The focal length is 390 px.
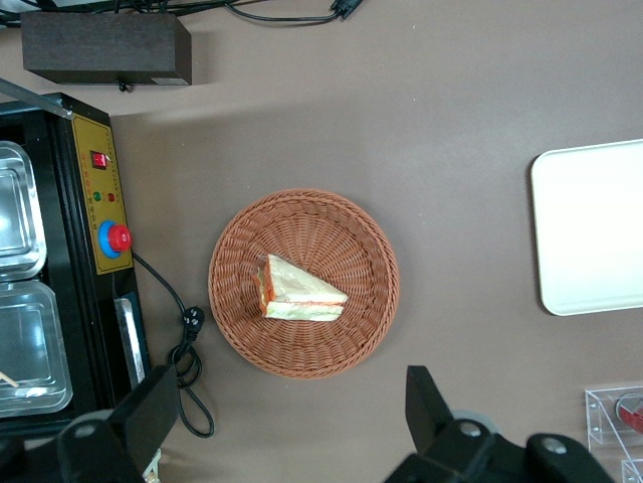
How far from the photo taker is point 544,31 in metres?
0.602

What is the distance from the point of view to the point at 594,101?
0.606m

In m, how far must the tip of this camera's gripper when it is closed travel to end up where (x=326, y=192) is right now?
0.435

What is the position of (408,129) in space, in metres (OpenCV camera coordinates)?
(0.135, -0.188, 0.622)

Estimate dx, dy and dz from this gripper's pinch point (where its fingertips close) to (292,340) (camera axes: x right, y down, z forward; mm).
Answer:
(-40, 102, 479)

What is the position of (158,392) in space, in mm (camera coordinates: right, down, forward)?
(-56, 49, 130)

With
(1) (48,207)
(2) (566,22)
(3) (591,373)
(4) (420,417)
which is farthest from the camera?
(3) (591,373)

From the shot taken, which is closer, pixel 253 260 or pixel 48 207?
pixel 48 207

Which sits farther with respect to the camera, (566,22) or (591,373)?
(591,373)

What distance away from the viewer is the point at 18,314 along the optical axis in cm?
57.2

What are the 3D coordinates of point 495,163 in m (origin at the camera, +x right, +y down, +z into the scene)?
(0.274, -0.133, 0.620)

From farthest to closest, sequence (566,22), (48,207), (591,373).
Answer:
(591,373), (566,22), (48,207)

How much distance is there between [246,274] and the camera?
639 millimetres

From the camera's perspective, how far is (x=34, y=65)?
57.3cm

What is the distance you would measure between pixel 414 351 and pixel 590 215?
35.5 centimetres

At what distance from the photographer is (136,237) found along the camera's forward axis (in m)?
0.654

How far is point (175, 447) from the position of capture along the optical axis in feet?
2.234

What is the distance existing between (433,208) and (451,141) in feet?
0.362

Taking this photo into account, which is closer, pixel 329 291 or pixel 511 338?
pixel 329 291

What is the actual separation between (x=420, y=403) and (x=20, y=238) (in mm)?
626

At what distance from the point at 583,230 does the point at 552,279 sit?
0.090 metres

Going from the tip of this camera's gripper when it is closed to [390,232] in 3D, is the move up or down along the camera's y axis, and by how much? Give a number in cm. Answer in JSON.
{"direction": "up", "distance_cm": 7.5}

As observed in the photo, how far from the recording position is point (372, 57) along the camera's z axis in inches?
24.25

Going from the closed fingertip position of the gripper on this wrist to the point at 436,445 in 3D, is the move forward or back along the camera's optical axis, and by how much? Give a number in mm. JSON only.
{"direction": "back", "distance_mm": 66}

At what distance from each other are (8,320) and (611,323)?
0.937 meters

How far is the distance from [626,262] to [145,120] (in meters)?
0.813

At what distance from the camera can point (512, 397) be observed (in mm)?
648
